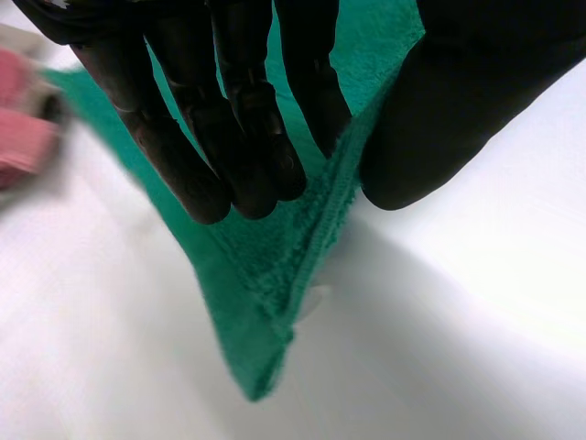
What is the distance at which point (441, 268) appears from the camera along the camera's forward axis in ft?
0.69

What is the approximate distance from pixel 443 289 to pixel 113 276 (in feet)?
0.71

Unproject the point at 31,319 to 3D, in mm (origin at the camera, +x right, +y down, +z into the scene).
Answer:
(-182, 67, 246)

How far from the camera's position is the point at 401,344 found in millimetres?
200

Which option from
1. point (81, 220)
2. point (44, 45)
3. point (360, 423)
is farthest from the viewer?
point (44, 45)

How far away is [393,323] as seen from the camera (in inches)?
8.04

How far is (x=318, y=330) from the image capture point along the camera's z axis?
0.21m

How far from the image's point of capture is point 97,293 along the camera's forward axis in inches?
9.66

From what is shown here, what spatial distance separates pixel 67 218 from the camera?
0.883 feet

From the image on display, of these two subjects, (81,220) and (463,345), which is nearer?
(463,345)

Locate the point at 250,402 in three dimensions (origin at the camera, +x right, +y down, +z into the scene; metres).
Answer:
(-0.025, 0.105, 0.208)

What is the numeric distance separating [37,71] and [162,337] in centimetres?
29.2

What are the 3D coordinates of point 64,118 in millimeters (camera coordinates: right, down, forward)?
(-201, -91, 312)

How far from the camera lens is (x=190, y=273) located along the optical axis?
24.3 cm

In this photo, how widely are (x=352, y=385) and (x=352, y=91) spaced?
7.08 inches

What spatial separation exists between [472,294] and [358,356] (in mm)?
74

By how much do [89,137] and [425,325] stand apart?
0.969 ft

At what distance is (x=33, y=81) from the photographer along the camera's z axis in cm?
32.7

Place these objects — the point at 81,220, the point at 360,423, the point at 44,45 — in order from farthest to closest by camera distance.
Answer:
1. the point at 44,45
2. the point at 81,220
3. the point at 360,423

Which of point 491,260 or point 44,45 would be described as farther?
point 44,45

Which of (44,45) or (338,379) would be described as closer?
(338,379)

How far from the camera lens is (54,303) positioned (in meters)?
0.25

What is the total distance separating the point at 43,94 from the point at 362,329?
1.108 ft
